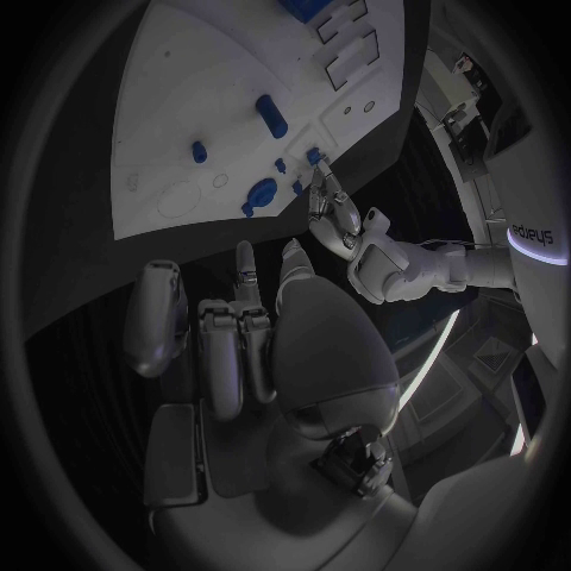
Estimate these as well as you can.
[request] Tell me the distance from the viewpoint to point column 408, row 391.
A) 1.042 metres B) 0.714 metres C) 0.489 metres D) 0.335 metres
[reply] A)
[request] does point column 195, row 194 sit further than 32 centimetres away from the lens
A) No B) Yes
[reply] A)
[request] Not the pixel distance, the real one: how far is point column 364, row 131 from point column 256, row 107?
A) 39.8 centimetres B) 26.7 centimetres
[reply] B)
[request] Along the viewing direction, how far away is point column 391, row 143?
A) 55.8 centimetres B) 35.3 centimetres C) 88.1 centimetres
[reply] B)
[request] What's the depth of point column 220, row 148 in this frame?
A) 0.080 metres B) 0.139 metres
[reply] B)
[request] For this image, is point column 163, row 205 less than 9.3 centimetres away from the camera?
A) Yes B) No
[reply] B)
